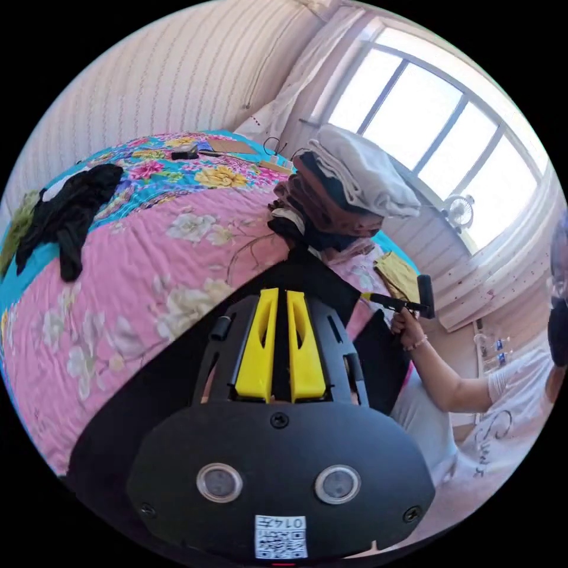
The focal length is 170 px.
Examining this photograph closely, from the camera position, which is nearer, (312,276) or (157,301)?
(157,301)

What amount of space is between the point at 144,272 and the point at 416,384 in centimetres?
83.6

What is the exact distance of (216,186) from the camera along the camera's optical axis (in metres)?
0.547

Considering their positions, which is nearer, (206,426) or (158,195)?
(206,426)

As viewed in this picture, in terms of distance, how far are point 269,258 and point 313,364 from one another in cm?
39.4

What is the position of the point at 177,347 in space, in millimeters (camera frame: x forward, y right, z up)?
(252, -198, -103)

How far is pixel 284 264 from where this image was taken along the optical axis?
448 millimetres

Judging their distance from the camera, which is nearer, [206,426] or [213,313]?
[206,426]

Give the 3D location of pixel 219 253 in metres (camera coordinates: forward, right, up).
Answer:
(0.387, -0.165, 0.091)

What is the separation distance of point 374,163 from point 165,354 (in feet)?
2.134

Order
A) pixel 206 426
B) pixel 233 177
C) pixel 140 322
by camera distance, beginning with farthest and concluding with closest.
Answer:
pixel 233 177 > pixel 140 322 > pixel 206 426

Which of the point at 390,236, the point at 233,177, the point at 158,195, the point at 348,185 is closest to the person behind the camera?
the point at 348,185

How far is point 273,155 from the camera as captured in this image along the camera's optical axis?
2.665 ft

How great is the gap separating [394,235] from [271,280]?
1.457 m

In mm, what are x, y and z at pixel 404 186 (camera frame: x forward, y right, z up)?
(331, 321, 283)

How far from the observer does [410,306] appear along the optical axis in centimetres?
37.1

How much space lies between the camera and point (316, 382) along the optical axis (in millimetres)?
64

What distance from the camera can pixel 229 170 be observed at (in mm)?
656

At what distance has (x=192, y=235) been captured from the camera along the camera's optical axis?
0.380 metres

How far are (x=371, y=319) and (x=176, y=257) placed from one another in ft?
1.810

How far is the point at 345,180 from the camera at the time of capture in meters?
0.340

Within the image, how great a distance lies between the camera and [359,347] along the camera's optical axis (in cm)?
38.7

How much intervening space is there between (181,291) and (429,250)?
5.780 ft
